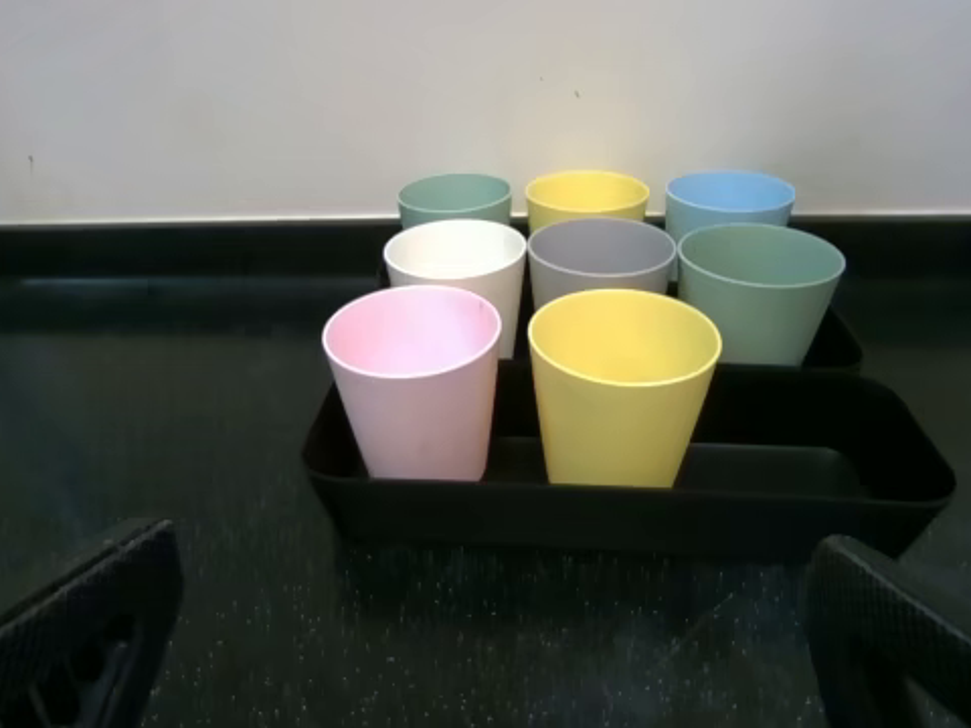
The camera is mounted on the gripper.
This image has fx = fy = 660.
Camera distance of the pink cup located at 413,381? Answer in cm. The camera is 24.5 centimeters from the pink cup located at 413,381.
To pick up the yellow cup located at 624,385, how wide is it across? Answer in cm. Something like 6.3 centimeters.
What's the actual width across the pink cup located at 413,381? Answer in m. 0.065 meters
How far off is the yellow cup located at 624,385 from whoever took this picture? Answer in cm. Looks like 22.7 centimeters.
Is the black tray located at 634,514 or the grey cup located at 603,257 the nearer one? It looks like the black tray is nearer.
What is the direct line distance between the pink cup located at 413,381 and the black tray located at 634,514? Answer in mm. Around 102 millimeters, point to point.
